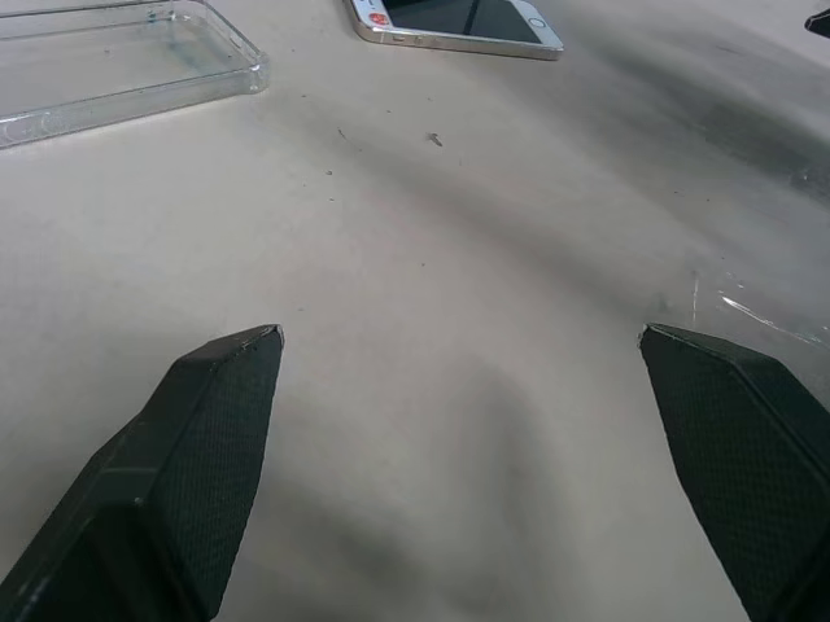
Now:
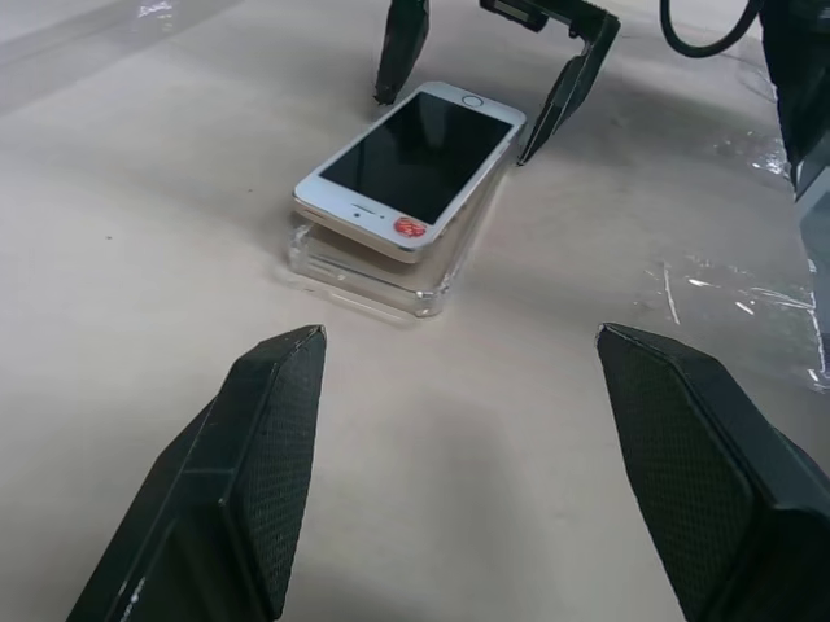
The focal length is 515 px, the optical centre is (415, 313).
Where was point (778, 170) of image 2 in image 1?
out of view
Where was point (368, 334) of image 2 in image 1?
[372, 257]
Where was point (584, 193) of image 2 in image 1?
[635, 186]
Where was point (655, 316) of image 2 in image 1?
[672, 319]
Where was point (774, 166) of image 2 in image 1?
out of view
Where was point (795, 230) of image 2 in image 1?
out of view
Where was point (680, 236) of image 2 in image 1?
[724, 251]
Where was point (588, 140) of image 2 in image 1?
[655, 138]
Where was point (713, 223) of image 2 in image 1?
[764, 249]
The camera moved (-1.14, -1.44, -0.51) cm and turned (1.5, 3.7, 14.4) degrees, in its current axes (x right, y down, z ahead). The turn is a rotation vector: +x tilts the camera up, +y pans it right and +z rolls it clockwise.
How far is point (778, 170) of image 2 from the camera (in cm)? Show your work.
Same point in image 1: out of view, so can't triangulate
Depth by eye ≈ 26.0 cm
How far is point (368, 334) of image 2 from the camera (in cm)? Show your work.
Same point in image 1: (372, 257)
Lens distortion: small
Without the rotation = (372, 257) rotated by (-1.5, -3.7, -14.4) degrees = (328, 287)
Shift in y = 287 − 334 = -47 px
Pixels from centre = 287 − 313 = -26 px
Depth = (focal length × move down − pixels from centre × move ahead) / shift = (515 × (-1.44) − (-26) × (-0.51)) / (-47) = (-741.6 − 13.26) / (-47) = -754.86 / (-47) = 16.1 cm
